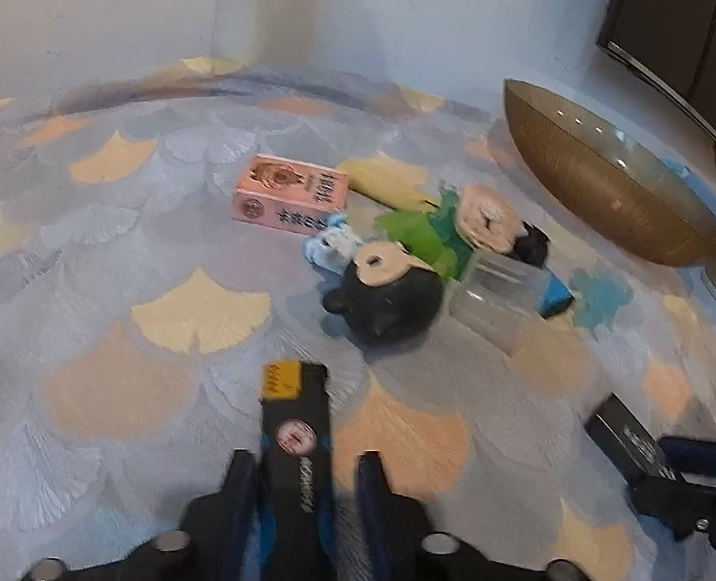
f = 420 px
> Pick the nearer of the spot at pixel (524, 136) and the spot at pixel (503, 466).
the spot at pixel (503, 466)
> What distance separates the spot at pixel (399, 550) from the camera in meters?
0.069 metres
> Compute the depth of the pink carton in camera coordinates. I need it in meters. (Use skip if it's out of view.)
0.198 metres
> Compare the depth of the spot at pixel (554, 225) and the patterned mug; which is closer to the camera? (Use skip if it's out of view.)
skip
